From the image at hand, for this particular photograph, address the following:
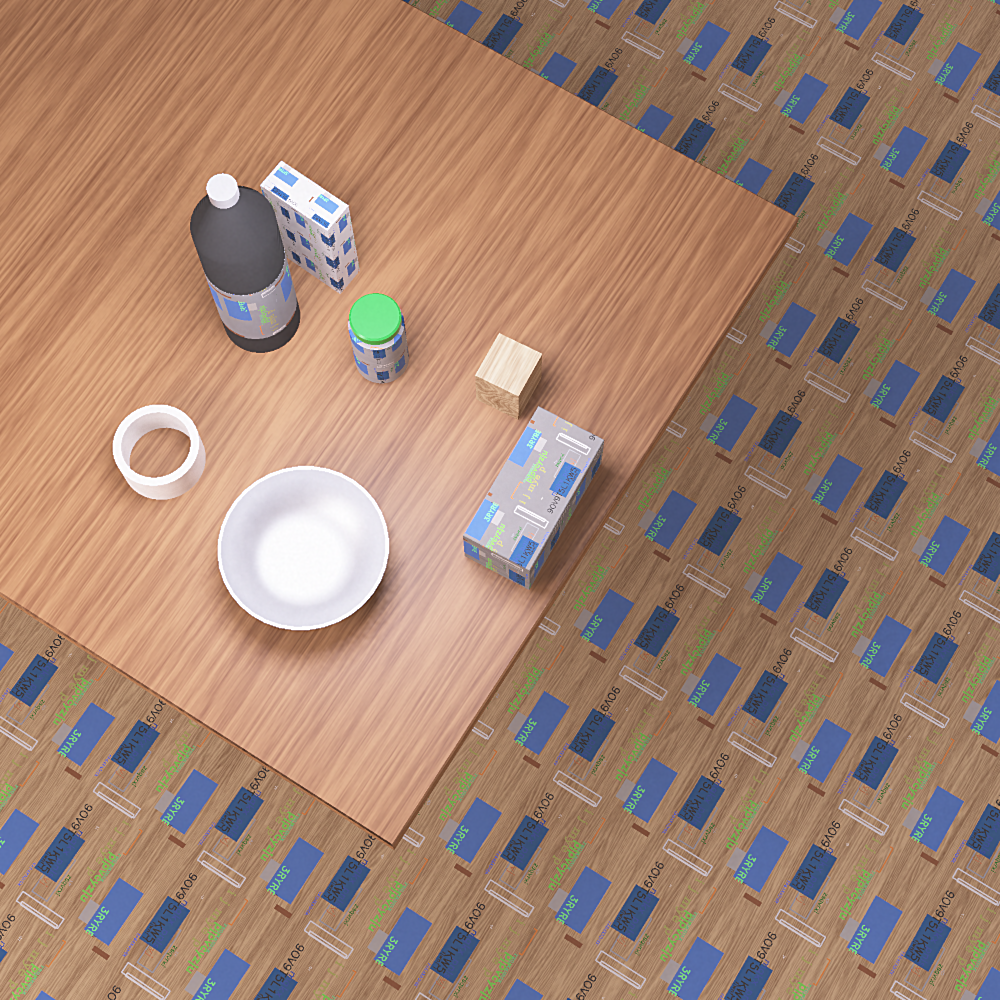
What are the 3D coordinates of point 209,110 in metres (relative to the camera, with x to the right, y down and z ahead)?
(-0.343, -0.460, 2.228)

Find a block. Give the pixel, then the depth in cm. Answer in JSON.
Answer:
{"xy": [508, 376], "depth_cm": 204.2}

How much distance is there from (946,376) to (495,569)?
1.089 meters

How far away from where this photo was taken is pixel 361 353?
2.043 m

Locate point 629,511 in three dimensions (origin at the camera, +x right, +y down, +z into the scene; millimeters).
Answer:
(191, 17, 2781)

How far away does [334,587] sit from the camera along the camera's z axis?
2.037 m

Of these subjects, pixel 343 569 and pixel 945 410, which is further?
pixel 945 410

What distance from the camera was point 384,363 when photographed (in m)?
2.058

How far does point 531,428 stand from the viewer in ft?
6.617

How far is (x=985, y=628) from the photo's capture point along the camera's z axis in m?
2.721

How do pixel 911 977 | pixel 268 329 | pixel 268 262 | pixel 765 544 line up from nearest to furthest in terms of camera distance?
pixel 268 262, pixel 268 329, pixel 911 977, pixel 765 544

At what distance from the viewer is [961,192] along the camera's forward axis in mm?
2944

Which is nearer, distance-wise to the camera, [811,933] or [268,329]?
[268,329]

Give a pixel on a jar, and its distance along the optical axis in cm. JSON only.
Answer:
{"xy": [378, 338], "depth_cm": 200.2}

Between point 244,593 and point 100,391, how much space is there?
0.302m

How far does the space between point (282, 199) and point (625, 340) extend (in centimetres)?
41.7

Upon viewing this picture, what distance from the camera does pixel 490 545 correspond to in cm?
197.6

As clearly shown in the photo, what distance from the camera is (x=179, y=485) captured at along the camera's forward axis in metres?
2.050

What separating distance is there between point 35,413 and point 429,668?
1.743 feet
